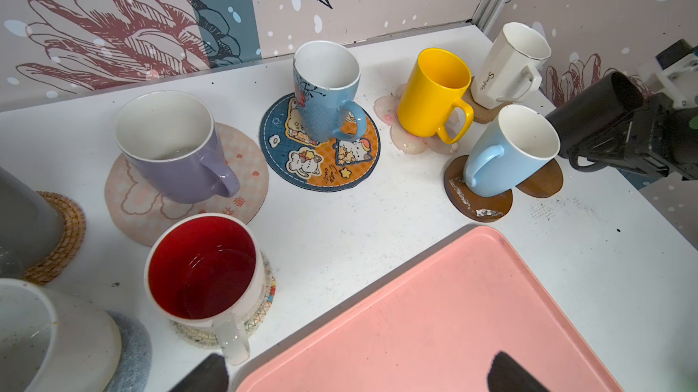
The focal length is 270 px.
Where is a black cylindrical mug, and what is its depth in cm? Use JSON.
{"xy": [592, 110], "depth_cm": 37.9}
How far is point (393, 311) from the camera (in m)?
0.317
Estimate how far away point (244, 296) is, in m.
0.215
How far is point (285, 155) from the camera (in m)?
0.383
